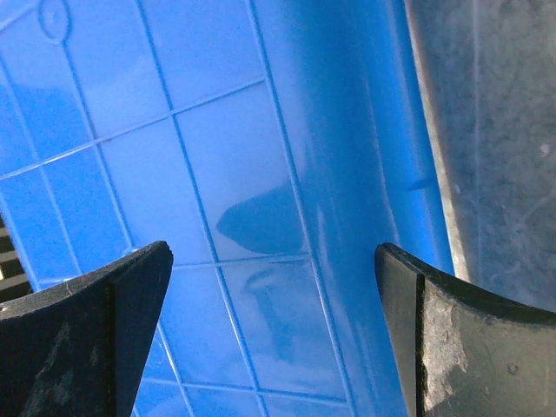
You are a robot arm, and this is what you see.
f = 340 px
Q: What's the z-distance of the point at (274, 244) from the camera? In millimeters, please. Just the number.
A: 153
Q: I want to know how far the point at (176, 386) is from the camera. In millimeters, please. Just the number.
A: 200
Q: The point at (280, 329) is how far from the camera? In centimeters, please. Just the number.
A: 16.3
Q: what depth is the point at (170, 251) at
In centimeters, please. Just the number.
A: 14.7
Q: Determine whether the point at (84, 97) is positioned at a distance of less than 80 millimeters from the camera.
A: No
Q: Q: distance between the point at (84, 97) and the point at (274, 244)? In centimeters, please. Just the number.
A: 12.5
